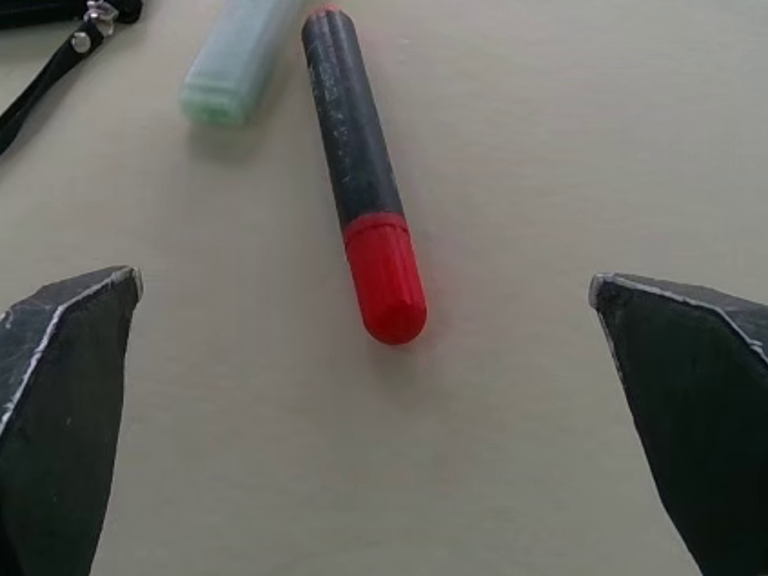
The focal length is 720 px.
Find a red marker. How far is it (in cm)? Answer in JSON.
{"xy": [391, 302], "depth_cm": 15.7}
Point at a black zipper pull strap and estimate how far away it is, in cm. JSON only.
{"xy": [97, 26], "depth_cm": 25.5}
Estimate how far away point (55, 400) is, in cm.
6.8
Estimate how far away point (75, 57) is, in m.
0.251
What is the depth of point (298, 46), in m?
0.237
